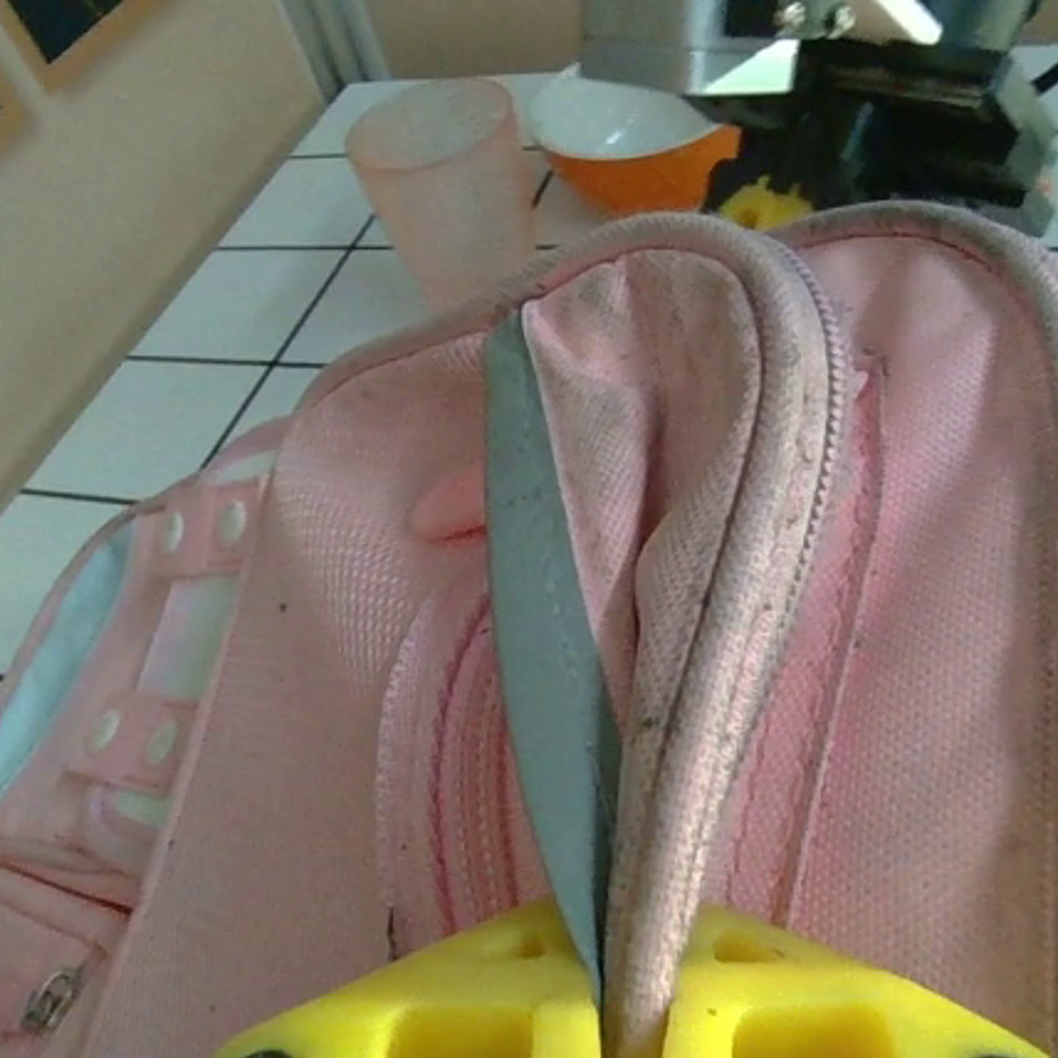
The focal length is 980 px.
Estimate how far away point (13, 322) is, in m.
0.512
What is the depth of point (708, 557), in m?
0.094
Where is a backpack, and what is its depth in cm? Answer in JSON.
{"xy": [883, 582], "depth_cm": 11.2}
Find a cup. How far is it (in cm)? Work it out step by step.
Position in the image: (461, 171)
Endpoints: (382, 221), (521, 151)
Size in the image = √((521 - 382)² + (221 - 151)²) = 156 px
Physical size ≈ 6.9 cm
Distance from the camera = focal length · physical size / size in the image = 980 · 6.9 / 156 = 43.3 cm
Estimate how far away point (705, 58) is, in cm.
21.7
